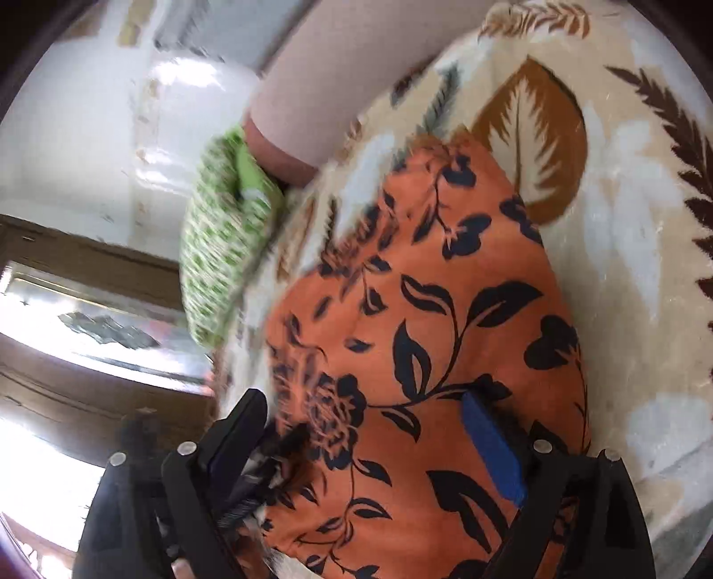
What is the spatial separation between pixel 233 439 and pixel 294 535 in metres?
0.150

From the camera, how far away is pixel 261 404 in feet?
0.320

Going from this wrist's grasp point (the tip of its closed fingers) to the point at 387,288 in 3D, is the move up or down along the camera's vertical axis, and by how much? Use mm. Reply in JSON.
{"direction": "up", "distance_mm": 49}

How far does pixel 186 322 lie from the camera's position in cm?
104.6

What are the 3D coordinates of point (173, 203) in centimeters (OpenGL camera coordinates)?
(-75.5, 43.9, -84.8)

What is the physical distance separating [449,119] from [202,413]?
121.5 cm

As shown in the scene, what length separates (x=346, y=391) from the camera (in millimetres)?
156

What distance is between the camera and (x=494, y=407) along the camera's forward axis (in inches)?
3.37

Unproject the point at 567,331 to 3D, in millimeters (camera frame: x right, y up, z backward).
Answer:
(75, -7, -78)

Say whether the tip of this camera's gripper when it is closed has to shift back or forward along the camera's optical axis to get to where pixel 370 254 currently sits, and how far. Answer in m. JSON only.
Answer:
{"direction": "forward", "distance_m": 0.038}

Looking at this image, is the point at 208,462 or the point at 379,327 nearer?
the point at 208,462

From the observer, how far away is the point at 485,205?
10.9 centimetres

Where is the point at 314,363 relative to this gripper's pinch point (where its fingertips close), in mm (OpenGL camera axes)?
(-33, 1, -58)

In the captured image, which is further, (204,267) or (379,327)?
(204,267)

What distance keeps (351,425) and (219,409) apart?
0.643 m

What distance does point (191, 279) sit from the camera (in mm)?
571

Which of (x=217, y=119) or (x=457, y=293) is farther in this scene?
(x=217, y=119)

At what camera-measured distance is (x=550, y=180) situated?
4.57 inches

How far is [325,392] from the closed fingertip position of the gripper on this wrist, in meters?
0.050

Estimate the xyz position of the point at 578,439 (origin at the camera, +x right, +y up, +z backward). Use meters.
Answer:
(0.077, -0.045, -0.066)

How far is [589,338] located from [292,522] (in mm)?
227

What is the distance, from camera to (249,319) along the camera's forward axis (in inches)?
20.83

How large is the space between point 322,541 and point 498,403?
147mm

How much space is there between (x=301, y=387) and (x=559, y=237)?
0.194 metres

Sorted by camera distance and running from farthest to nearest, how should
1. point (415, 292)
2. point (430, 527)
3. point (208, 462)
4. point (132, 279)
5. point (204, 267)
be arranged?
1. point (132, 279)
2. point (204, 267)
3. point (415, 292)
4. point (430, 527)
5. point (208, 462)

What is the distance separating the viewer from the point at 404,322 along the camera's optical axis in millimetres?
133

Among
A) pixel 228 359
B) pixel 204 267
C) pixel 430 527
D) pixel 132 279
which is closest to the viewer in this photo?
pixel 430 527
